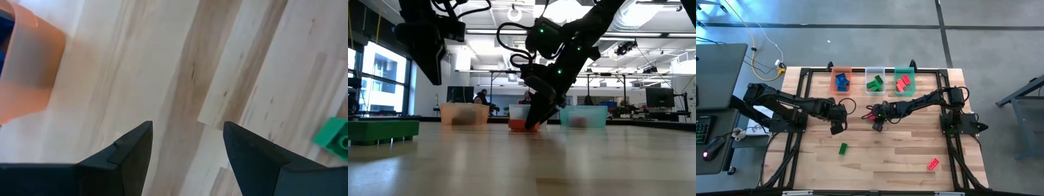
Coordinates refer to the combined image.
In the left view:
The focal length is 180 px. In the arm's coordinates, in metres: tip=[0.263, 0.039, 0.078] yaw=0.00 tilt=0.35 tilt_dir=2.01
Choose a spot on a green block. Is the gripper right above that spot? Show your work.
Green block: pixel (334, 135)
Where the gripper would land: (196, 114)
Error right in the picture ≈ 0.128 m
Error up in the picture ≈ -0.015 m
Picture right, in the arm's axes = (cos(yaw), sin(yaw)) = (cos(0.00), sin(0.00)) = (1.000, 0.000)
Picture up, in the arm's axes = (-sin(yaw), cos(yaw)) = (0.000, 1.000)
Move = error right × picture right + error up × picture up = 0.128 × (1.000, 0.000) + (-0.015) × (0.000, 1.000) = (0.128, -0.015) m
Goal = tip + move = (0.263, 0.039) + (0.128, -0.015) = (0.391, 0.024) m
Distance to move = √(0.128² + (-0.015)²) = 0.129 m
Lined up (within 0.02 m)? 0.129 ≥ 0.02, so no
